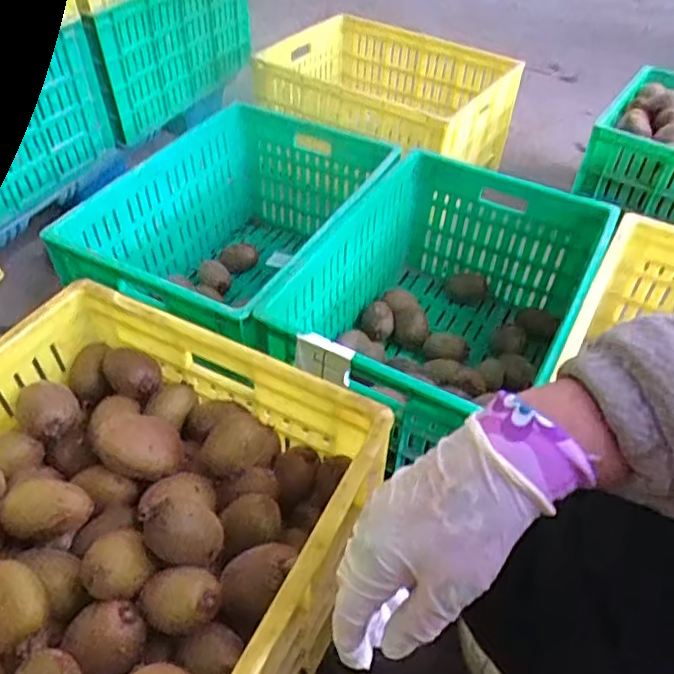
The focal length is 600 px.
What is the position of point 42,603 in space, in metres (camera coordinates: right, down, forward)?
(-0.205, 0.186, 0.418)

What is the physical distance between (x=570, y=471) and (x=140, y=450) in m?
0.345

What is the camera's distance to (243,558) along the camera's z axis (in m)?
0.452

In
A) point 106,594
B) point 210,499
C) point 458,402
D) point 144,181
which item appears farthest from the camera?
point 144,181

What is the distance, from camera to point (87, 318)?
598 mm

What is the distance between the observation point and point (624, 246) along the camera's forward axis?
877mm

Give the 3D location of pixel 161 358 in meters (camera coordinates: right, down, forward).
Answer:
(-0.176, 0.022, 0.602)

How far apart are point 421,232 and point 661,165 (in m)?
0.407

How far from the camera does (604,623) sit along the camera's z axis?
43.4 cm

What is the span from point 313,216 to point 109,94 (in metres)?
0.440

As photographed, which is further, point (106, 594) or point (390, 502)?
point (106, 594)

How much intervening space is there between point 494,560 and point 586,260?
78.8 centimetres

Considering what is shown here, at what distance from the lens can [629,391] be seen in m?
0.292

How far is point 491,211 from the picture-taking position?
3.285ft

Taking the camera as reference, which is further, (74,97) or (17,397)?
(74,97)

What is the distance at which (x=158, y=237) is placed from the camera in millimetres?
1050

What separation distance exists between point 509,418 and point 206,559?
27.2 cm

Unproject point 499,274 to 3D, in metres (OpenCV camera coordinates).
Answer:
(0.288, -0.111, 1.064)

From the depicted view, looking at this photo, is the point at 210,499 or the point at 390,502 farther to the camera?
the point at 210,499

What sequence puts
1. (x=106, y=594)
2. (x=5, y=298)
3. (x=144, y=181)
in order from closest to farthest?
(x=106, y=594), (x=144, y=181), (x=5, y=298)

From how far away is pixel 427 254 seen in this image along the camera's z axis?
1.122m

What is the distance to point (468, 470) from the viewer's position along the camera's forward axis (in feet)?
0.986

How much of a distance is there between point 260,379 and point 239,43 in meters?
1.203
